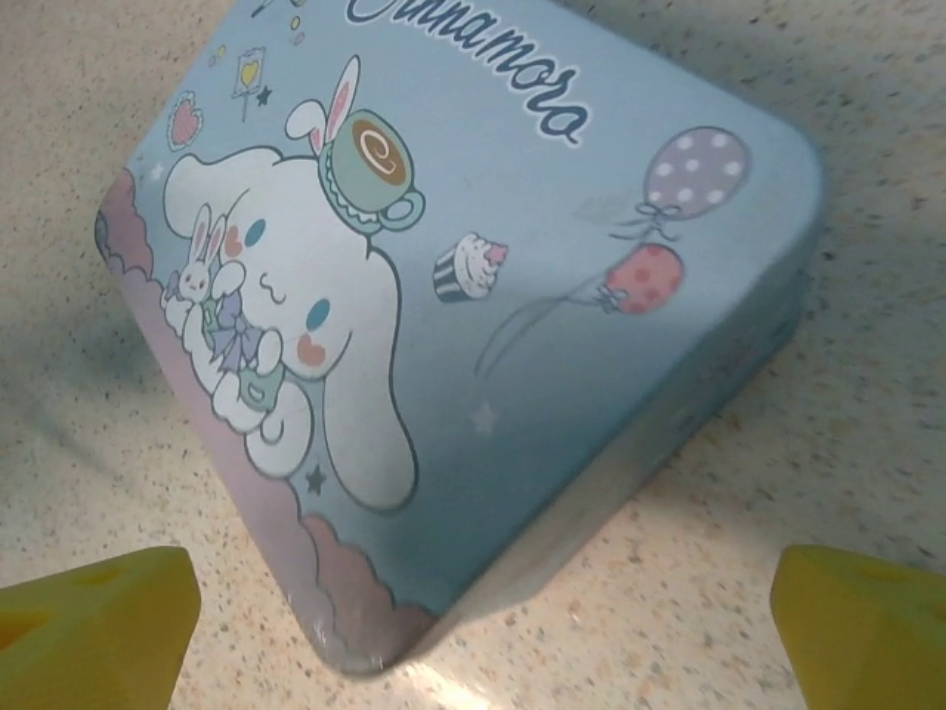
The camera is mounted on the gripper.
The arm's lateral step to align the jaws with the pale blue cartoon tin at column 448, row 258 is 7 mm left.
In this image, the depth of the pale blue cartoon tin at column 448, row 258 is roughly 116 mm.
